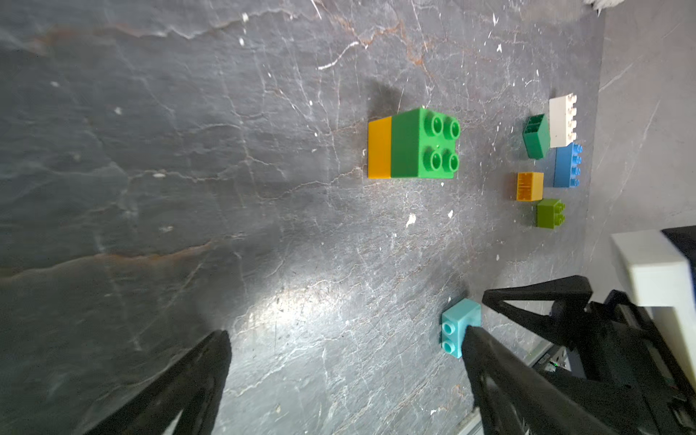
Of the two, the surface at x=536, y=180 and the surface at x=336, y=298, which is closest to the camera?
Going with the surface at x=336, y=298.

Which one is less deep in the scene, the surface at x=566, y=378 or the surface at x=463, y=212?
Looks like the surface at x=566, y=378.

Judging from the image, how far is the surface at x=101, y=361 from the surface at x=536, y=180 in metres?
0.375 meters or so.

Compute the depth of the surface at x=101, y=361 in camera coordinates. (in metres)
Around 0.084 meters.

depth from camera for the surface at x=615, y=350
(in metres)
Its depth is about 0.167 meters.

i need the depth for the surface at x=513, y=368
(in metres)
Close to 0.071 meters.

